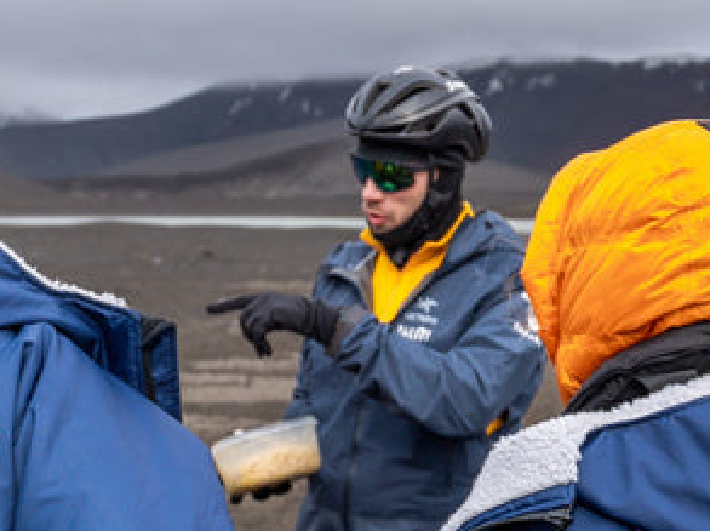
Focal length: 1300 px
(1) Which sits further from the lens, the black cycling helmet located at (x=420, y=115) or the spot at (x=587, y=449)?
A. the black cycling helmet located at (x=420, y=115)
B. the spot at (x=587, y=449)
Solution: A.
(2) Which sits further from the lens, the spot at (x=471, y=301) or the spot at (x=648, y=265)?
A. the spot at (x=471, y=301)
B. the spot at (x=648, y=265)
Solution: A.
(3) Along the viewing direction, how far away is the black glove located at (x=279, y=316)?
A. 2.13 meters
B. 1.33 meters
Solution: A.
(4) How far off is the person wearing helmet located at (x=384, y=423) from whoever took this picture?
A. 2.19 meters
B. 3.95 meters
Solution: A.
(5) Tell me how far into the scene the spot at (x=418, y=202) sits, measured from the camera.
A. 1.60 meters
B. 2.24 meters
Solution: B.
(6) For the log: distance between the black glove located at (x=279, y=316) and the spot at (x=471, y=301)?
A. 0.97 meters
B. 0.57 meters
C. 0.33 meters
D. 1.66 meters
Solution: C.
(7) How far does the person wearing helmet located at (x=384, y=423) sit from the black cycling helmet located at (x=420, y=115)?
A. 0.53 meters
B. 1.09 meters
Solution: A.
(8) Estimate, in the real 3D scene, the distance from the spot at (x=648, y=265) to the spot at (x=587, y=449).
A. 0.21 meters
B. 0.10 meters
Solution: A.
